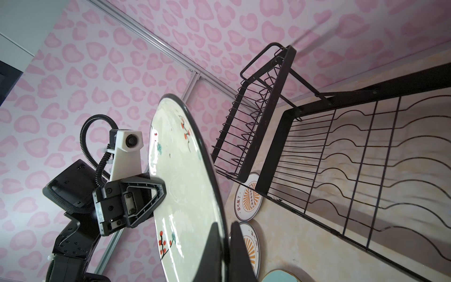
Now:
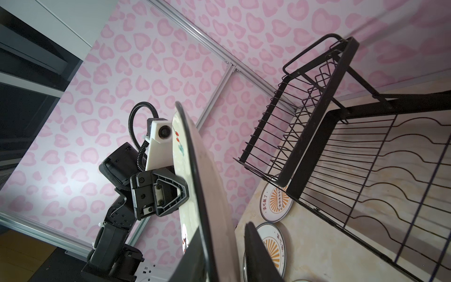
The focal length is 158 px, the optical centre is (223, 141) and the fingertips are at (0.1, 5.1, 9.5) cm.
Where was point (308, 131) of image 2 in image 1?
[261, 128]
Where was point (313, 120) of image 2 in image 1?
[265, 119]
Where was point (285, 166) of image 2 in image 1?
[244, 162]
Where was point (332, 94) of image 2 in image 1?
[279, 94]
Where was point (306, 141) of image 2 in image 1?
[259, 138]
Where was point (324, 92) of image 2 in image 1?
[271, 93]
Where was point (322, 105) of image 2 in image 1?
[271, 105]
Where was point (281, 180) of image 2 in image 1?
[241, 176]
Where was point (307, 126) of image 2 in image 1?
[259, 124]
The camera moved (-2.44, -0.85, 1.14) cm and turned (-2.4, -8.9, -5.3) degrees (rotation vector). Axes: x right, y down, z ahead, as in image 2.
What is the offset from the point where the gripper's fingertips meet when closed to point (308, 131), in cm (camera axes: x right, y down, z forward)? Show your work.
Same point in image 1: (261, 128)
Lens distortion: small
With the camera's turn undone = (261, 128) rotated by (2.4, 8.9, 5.3) degrees = (290, 125)
Disparity in x = 290 - 308 = -18 px
Pixels from centre = 290 - 223 = 67 px
Depth = (focal length * move right - pixels from centre * move ahead) / disparity = (158 * (-2.44) - 67 * 1.14) / (-18) = (-385.52 - 76.38) / (-18) = -461.9 / (-18) = 25.7 cm
Right of the camera = (x - centre x) * depth / focal length = (308 - 223) * 25.7 / 158 = 13.8 cm
Down from the camera = (y - centre y) * depth / focal length = (131 - 141) * 25.7 / 158 = -1.6 cm
Offset = (right, down, depth) - fingertips = (13.8, -1.6, 25.7) - (0.1, 5.1, 9.5) = (13.7, -6.7, 16.2) cm
Between the fingers? no
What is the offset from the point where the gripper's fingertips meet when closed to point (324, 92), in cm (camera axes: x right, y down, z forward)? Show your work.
Same point in image 1: (271, 93)
Lens distortion: small
With the camera's turn undone = (271, 93) rotated by (2.4, 8.9, 5.3) degrees = (305, 88)
Disparity in x = 305 - 324 = -19 px
Pixels from centre = 305 - 223 = 82 px
Depth = (focal length * move right - pixels from centre * move ahead) / disparity = (158 * (-2.44) - 82 * 1.14) / (-19) = (-385.52 - 93.48) / (-19) = -479 / (-19) = 25.2 cm
Right of the camera: about 16.0 cm
Down from the camera: about -7.4 cm
Offset = (right, down, depth) - fingertips = (16.0, -7.4, 25.2) - (0.1, 5.1, 9.5) = (15.9, -12.5, 15.7) cm
Between the fingers? no
